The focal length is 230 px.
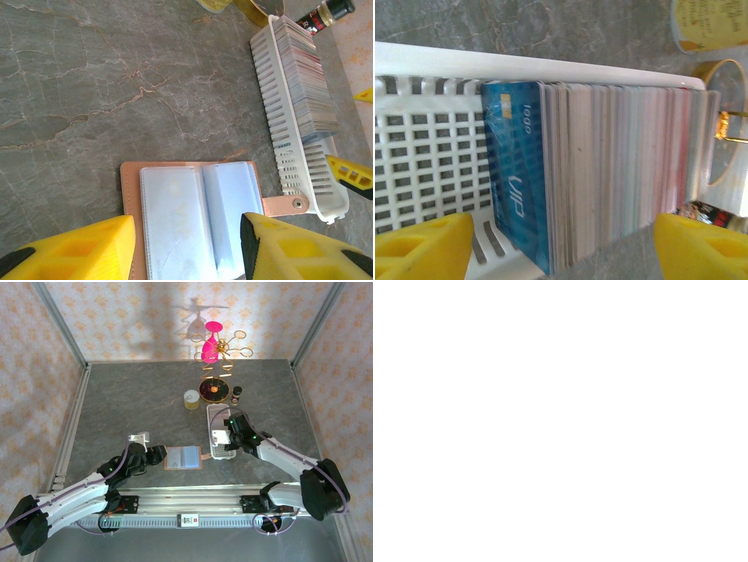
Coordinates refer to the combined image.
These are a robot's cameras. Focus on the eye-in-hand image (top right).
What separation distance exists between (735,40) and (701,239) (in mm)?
198

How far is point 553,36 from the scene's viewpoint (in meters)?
0.145

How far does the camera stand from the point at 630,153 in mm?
118

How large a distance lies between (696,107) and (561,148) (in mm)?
113

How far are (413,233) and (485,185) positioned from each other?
0.060 meters

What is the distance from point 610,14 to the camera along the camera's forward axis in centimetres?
17.0

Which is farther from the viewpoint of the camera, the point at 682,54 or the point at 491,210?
the point at 682,54

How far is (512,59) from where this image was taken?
0.294 feet

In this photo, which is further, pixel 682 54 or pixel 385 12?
pixel 682 54

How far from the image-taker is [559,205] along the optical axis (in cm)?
9.6

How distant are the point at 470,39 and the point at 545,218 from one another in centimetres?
9.7

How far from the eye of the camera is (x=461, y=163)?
0.402 feet

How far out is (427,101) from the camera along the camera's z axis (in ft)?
0.358

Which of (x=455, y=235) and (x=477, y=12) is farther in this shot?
(x=477, y=12)

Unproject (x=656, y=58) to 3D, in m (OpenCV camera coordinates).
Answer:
(0.087, -0.074, 0.211)

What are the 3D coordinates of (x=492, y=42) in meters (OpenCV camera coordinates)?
(-0.039, -0.052, 0.124)

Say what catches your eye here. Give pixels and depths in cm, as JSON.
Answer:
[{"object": "credit cards", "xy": [608, 174], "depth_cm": 11.1}]

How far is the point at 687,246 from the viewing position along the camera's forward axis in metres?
0.071
